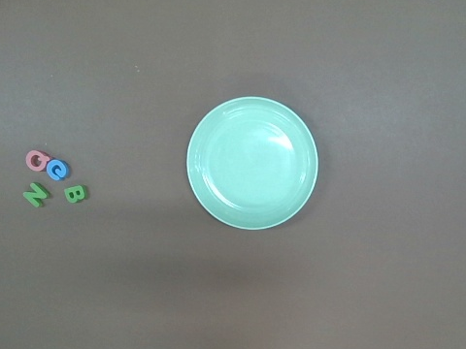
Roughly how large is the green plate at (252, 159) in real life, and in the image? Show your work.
Physical size ≈ 19.8 cm
Opposite edges: (252, 97), (252, 229)
Size in pixels = 229 - 97 = 132 px
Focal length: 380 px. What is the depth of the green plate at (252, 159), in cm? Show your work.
Depth = focal length × physical size / size in pixels = 380 × 19.8 / 132 = 57.0 cm
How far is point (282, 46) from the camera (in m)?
0.555
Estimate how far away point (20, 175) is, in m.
0.607
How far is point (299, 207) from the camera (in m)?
0.574
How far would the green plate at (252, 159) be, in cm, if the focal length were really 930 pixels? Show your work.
Depth = focal length × physical size / size in pixels = 930 × 19.8 / 132 = 139.5 cm
